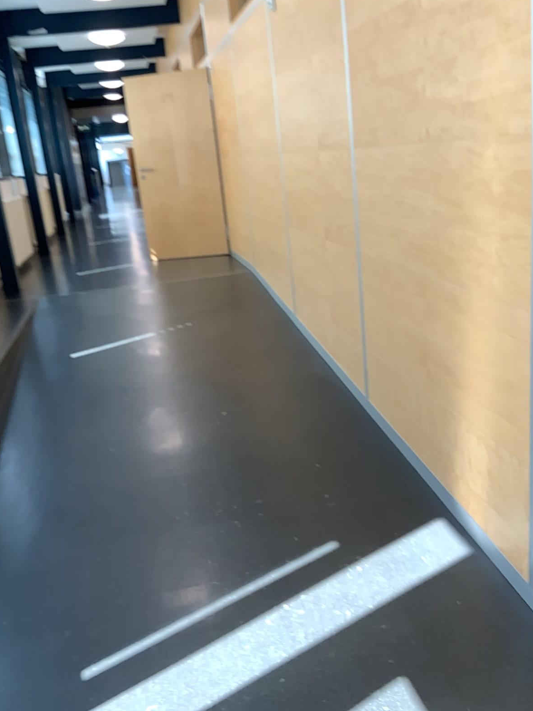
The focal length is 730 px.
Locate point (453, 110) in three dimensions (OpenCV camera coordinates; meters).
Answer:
(0.61, -0.80, 2.41)

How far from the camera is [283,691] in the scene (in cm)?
211

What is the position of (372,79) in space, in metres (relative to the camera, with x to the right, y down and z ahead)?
(0.45, -1.17, 3.11)

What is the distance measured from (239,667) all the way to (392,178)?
6.48 ft

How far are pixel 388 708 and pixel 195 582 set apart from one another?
2.85 ft

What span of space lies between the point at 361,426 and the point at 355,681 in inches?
67.9

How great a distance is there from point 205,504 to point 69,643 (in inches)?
35.3

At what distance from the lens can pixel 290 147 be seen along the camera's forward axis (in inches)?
179

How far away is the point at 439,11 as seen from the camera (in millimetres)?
2420

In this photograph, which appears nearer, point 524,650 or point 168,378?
point 524,650

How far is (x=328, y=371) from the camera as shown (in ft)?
14.7

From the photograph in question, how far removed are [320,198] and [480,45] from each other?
78.0 inches

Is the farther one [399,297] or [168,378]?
[168,378]

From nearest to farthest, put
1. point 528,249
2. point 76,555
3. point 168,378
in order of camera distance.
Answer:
point 528,249 < point 76,555 < point 168,378

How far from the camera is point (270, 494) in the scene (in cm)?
315

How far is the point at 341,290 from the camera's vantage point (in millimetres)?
3952

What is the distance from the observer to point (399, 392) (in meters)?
3.32

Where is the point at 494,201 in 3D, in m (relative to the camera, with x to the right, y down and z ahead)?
(0.69, -0.46, 2.22)

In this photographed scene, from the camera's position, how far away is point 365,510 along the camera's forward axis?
2977mm

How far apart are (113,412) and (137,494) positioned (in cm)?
96

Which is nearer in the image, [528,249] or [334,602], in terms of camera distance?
[528,249]

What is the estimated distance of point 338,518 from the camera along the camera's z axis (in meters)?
2.95

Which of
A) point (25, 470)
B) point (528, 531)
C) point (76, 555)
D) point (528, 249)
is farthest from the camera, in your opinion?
point (25, 470)
